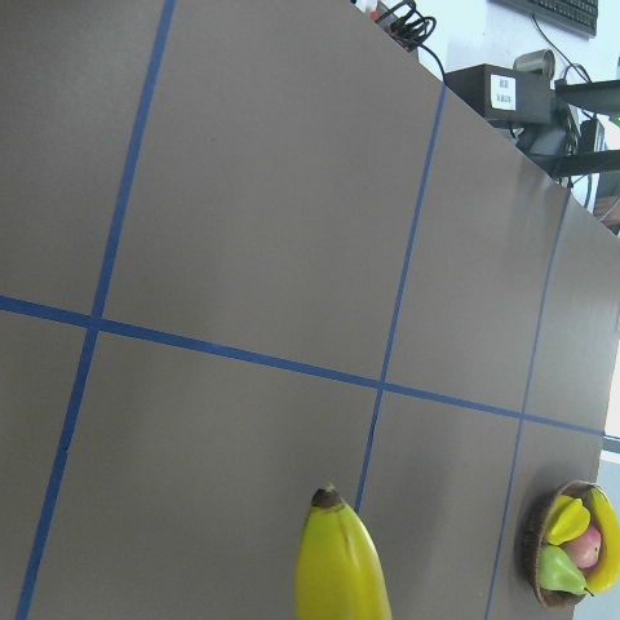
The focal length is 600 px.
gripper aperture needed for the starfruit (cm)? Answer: 6.6 cm.
